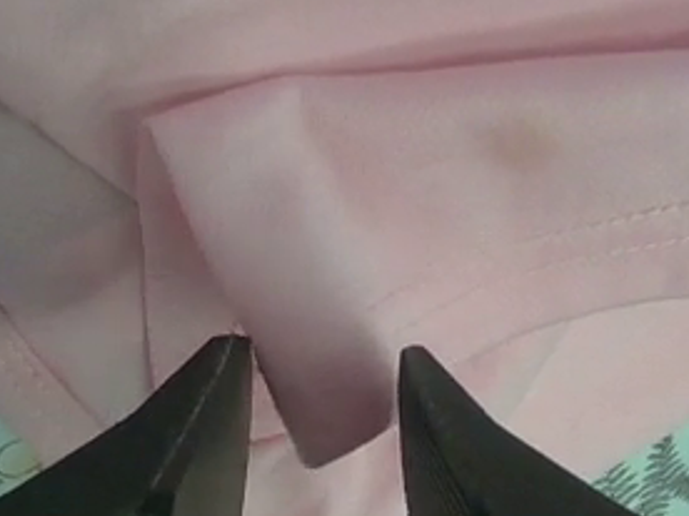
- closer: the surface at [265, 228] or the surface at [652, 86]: The surface at [265, 228]
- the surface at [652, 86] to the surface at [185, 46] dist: 8 cm
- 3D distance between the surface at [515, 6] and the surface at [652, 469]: 15 cm
